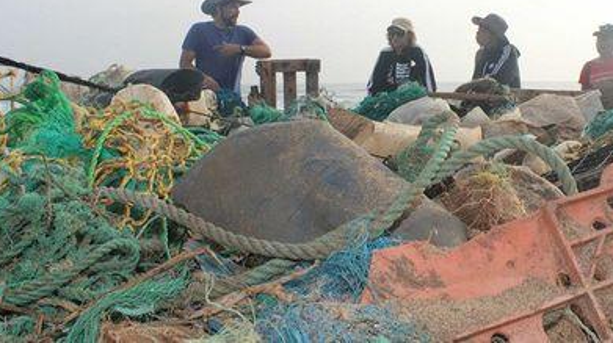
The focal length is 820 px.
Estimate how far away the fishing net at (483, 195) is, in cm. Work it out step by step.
Edges: (446, 208), (507, 173)
True size ≈ 24.8 cm
Size in the image = √((507 - 446)² + (208 - 173)²) = 70 px
Depth = focal length · true size / size in the image = 820 · 24.8 / 70 = 290.5 cm
